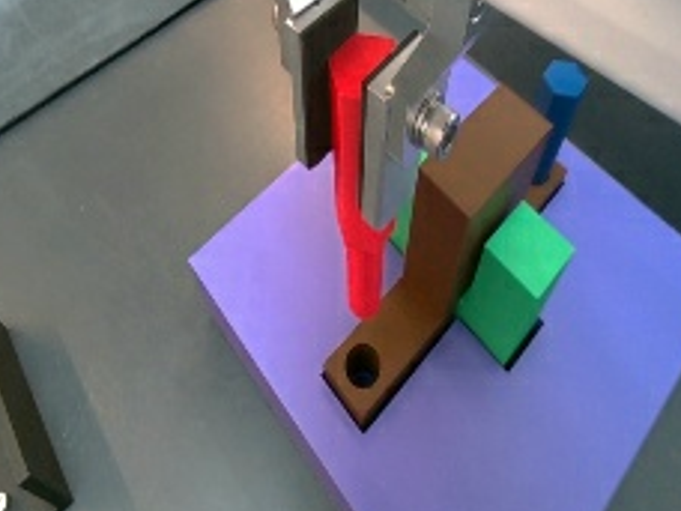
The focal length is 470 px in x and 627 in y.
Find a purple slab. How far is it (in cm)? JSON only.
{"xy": [479, 491], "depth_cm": 22.5}
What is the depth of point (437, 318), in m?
0.25
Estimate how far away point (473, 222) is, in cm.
19.8
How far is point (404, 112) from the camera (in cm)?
11.5
